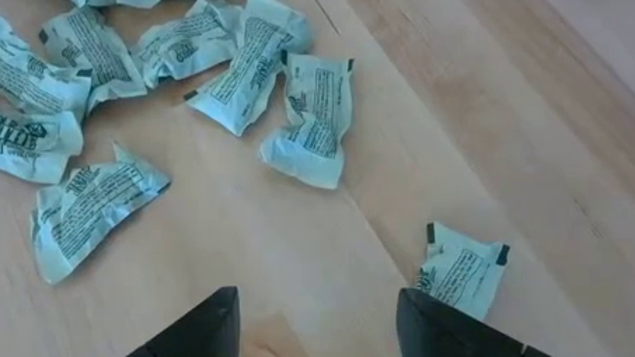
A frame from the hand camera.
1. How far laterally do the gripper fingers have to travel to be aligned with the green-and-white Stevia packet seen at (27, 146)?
Left: 0.106 m.
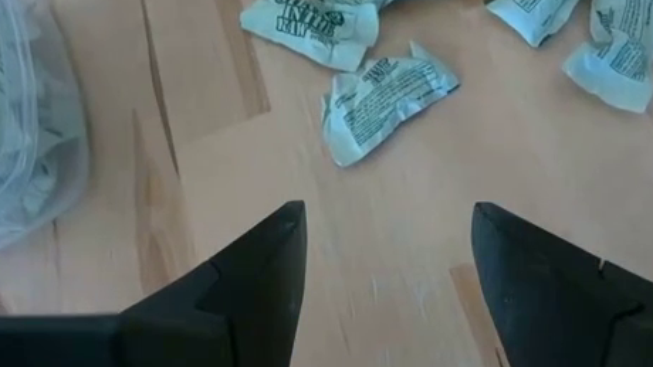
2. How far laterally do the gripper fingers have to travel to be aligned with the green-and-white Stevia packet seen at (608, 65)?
Right: 0.080 m.
